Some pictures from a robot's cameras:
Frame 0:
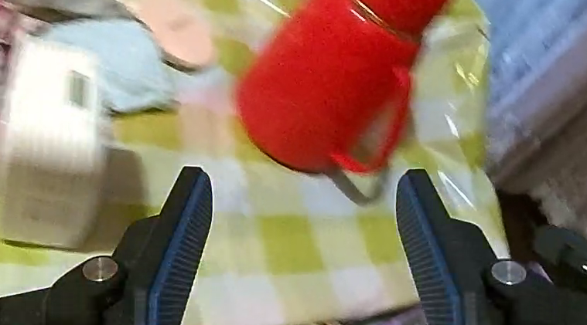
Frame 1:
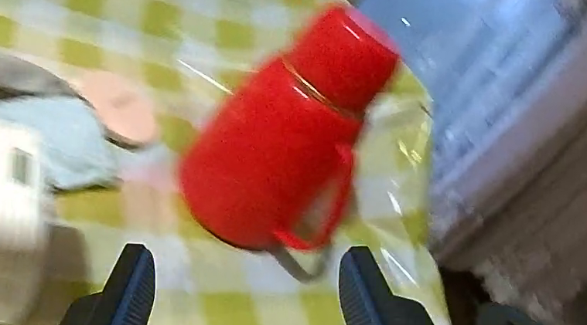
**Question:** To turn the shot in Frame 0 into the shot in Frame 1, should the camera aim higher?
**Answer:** yes

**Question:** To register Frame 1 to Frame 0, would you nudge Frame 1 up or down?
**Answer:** up

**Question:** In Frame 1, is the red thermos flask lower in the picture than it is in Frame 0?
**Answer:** yes

